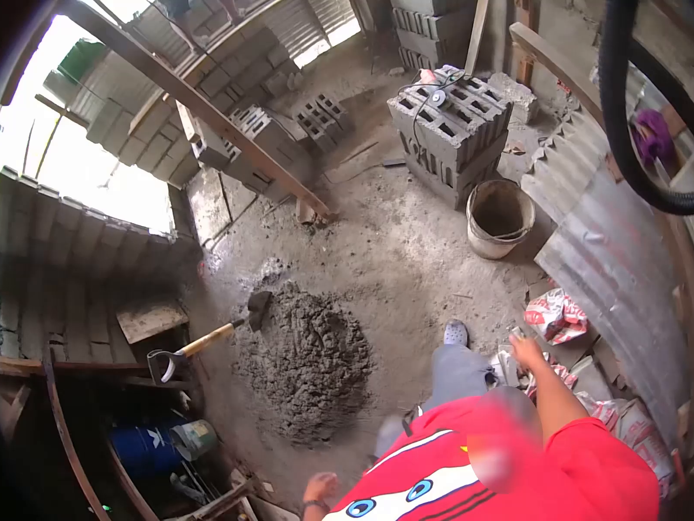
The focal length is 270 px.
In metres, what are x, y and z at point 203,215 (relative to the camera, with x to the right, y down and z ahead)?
(-1.282, -0.391, 2.107)

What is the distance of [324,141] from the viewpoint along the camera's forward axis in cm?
177.2

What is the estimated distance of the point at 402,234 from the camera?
1.481m

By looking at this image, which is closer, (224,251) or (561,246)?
(561,246)

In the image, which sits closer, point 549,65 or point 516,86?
point 549,65

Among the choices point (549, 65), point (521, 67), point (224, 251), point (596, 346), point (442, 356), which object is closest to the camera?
point (549, 65)

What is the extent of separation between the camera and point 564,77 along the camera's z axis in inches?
13.79

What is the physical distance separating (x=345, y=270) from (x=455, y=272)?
24.64 inches

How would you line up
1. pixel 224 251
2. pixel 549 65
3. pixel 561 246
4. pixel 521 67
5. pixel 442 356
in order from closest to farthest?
pixel 549 65 → pixel 561 246 → pixel 442 356 → pixel 521 67 → pixel 224 251

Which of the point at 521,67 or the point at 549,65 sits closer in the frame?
the point at 549,65

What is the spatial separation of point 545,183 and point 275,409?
1.714 metres

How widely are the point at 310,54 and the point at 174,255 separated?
3.063 meters

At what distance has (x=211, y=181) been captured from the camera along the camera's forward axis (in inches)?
85.99

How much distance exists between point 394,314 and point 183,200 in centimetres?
229.2

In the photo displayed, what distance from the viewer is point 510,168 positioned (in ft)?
4.206

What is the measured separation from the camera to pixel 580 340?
0.924 meters

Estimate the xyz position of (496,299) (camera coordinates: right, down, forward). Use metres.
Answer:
(0.769, 0.204, 1.216)

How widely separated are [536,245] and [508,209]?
0.296 m

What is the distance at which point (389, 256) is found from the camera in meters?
1.475

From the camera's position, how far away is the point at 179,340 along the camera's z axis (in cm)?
172.7

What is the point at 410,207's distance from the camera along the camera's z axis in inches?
58.22

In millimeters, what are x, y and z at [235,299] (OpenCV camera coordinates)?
(-818, 279, 1821)

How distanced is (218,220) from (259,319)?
104.3 centimetres
